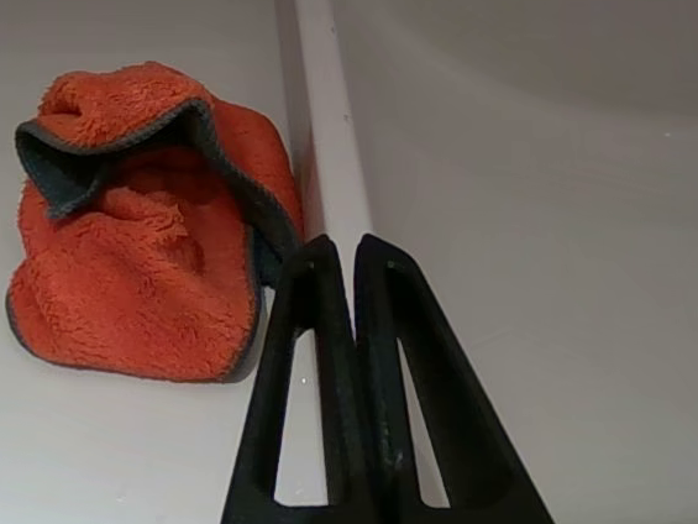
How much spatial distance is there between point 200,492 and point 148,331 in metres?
0.06

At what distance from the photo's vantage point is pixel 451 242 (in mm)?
371

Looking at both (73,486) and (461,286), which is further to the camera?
(461,286)

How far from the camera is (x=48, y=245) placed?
11.08 inches

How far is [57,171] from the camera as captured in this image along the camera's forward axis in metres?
0.29

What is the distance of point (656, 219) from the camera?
1.342 ft

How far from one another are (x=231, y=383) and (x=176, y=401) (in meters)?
0.02

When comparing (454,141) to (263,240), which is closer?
(263,240)

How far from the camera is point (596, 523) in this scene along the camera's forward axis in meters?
0.29

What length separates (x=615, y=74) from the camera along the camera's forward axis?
451 millimetres

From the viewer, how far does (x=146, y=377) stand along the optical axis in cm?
28.0

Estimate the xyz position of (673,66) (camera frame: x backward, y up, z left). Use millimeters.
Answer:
(-450, 104, -172)

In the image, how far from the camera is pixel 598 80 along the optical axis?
45.1 cm

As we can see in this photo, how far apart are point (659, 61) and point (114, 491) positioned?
14.16 inches

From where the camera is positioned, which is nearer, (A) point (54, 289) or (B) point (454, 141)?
(A) point (54, 289)

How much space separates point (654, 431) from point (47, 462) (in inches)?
9.06

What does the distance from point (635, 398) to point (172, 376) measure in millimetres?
188

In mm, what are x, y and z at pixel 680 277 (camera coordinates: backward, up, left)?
(-384, -8, -151)

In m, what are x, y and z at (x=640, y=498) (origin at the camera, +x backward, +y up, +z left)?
(-0.302, -0.088, -0.107)

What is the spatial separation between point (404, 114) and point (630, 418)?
0.18 m

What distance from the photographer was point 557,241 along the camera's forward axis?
1.273 ft
